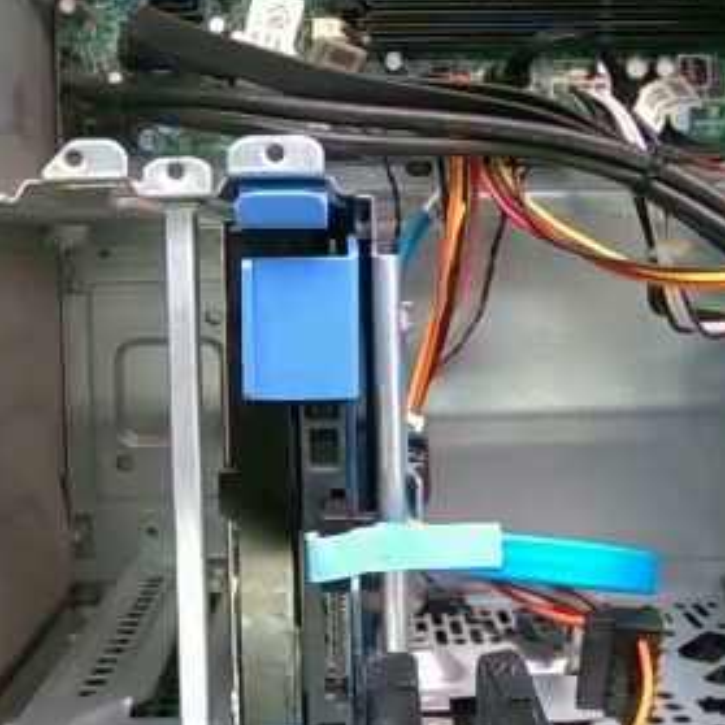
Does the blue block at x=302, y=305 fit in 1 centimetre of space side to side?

nope

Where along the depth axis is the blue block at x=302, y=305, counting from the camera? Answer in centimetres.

18.7 centimetres

